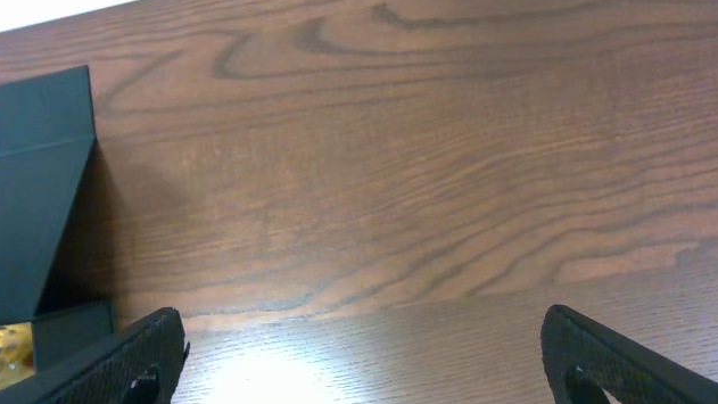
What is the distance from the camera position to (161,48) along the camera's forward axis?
377mm

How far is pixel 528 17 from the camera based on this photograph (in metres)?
0.341

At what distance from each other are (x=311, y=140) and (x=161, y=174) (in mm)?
157

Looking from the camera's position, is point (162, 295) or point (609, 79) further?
point (162, 295)

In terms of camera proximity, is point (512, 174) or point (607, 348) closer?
point (607, 348)

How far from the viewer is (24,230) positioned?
1.072 ft

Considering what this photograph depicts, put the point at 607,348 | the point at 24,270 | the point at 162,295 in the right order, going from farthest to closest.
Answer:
the point at 162,295, the point at 24,270, the point at 607,348

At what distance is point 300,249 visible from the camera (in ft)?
1.150

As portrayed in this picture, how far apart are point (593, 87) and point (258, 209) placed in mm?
329

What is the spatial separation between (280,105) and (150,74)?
5.67 inches

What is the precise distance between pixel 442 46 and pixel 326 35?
0.113 m

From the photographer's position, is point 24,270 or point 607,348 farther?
point 24,270

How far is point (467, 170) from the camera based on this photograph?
339mm

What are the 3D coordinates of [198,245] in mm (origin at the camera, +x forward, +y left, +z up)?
(361, 157, -42)

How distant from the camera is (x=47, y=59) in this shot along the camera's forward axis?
390 mm

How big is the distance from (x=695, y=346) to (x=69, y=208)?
558 mm

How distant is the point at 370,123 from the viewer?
0.351 metres

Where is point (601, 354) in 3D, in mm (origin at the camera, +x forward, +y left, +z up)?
(72, -48, -30)

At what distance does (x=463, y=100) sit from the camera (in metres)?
0.343

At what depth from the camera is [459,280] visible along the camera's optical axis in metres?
0.334

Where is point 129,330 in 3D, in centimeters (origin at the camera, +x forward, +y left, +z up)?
(7.7, 4.8, -2.7)

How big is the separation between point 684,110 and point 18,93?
655 mm

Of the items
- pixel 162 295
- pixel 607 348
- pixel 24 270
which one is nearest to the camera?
pixel 607 348
